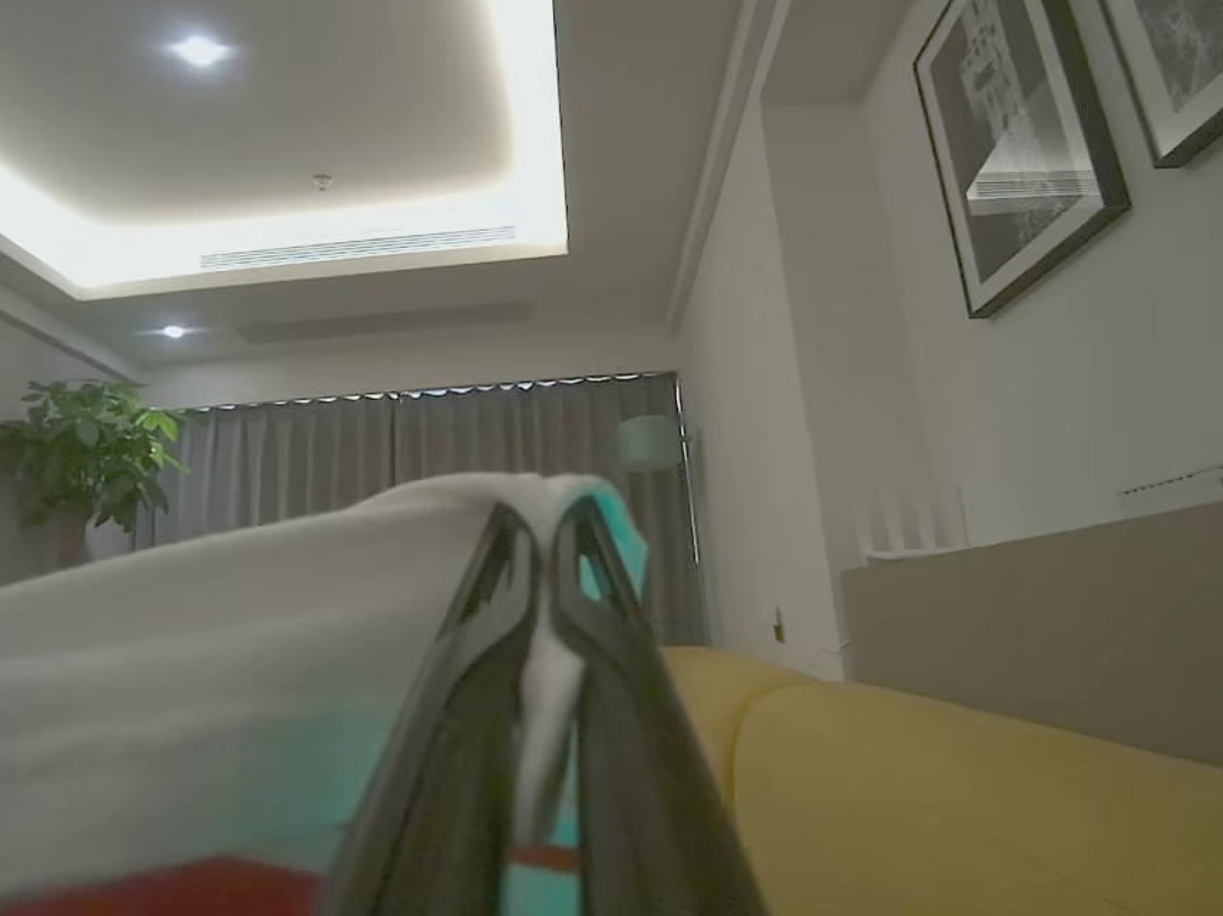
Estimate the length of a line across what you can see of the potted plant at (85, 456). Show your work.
True size ~ 75.9 cm
Endpoints: (30, 383), (134, 522)
Size in the image = sqrt((134 - 30)**2 + (522 - 383)**2) = 174 px
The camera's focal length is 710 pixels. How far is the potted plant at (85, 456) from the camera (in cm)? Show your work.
Depth = focal length * true size / size in the image = 710 * 75.9 / 174 = 309.7 cm
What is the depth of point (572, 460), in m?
3.691
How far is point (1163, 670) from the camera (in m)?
0.671
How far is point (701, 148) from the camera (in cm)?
241.1
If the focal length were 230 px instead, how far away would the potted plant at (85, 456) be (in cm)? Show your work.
Depth = focal length * true size / size in the image = 230 * 75.9 / 174 = 100.3 cm
